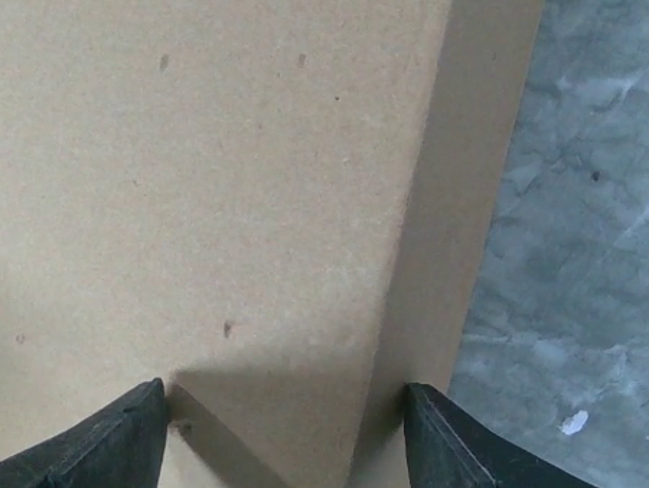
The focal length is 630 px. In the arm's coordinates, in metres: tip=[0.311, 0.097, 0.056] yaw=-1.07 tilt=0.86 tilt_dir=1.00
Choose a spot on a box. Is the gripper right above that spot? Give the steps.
Box: at (183, 158)
Where the gripper would land: (287, 396)
Error right in the image ≈ -0.016 m
Error up in the image ≈ 0.054 m
Image right, in the arm's axes = (cos(yaw), sin(yaw)) = (cos(-1.07), sin(-1.07)) = (0.480, -0.877)
Image up, in the arm's axes = (-sin(yaw), cos(yaw)) = (0.877, 0.480)
Move = error right * image right + error up * image up = -0.016 * (0.480, -0.877) + 0.054 * (0.877, 0.480) = (0.040, 0.040) m
Target = tip + move = (0.311, 0.097) + (0.040, 0.040) = (0.351, 0.137) m
Length of the move = sqrt(0.040^2 + 0.040^2) = 0.057 m
Lined up (within 0.02 m)? 0.057 >= 0.02, so no
